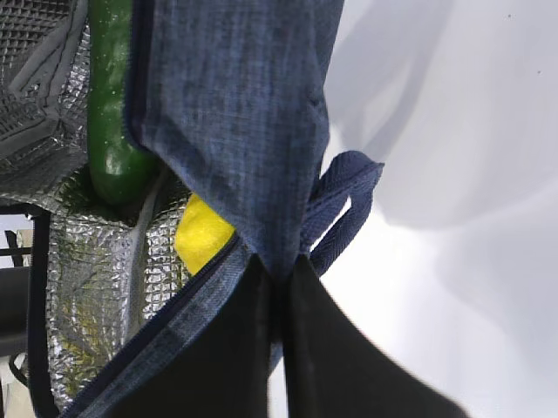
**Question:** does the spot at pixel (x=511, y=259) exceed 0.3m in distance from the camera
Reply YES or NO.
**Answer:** NO

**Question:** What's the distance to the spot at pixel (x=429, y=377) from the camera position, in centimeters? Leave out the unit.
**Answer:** 23.8

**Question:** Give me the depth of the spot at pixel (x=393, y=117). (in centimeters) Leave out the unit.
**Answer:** 25.4

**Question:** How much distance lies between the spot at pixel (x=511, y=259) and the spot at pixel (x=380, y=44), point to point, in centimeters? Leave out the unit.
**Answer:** 14.2

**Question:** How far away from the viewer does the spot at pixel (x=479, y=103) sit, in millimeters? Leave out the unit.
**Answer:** 222

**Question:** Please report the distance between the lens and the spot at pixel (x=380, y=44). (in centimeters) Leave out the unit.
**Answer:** 26.0

